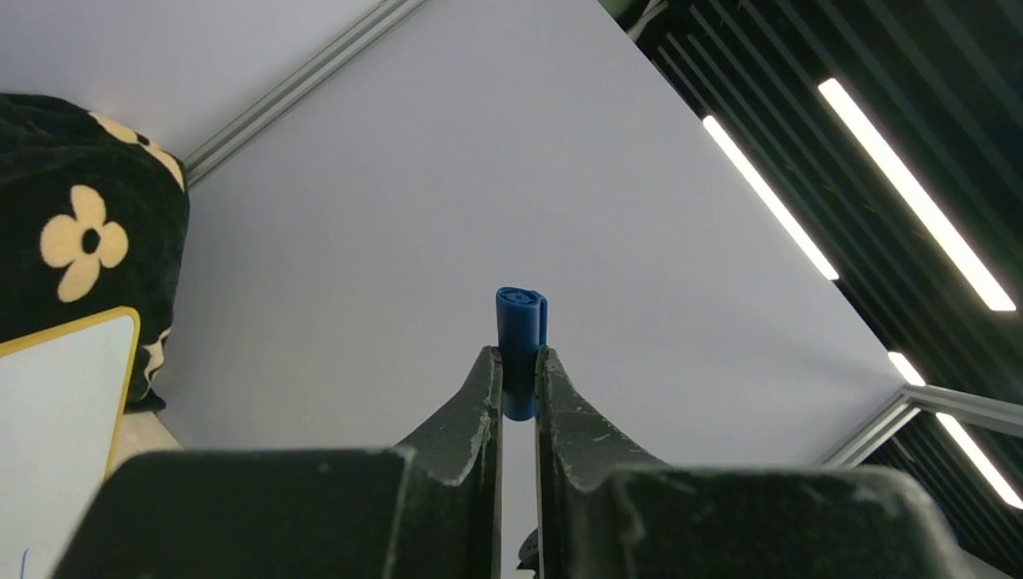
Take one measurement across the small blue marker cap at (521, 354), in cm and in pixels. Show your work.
True span ≈ 3.7 cm
Endpoints: (521, 290), (521, 420)
Span in the image = 420 − 290 = 130 px
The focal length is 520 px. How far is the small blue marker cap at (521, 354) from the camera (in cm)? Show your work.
Depth = focal length × true span ÷ span in the image = 520 × 3.7 ÷ 130 = 14.8 cm
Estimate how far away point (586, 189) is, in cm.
84.6
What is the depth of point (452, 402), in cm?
11.3
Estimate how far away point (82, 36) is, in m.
0.536
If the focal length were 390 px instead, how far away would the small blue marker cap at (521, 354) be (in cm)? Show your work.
Depth = focal length × true span ÷ span in the image = 390 × 3.7 ÷ 130 = 11.1 cm
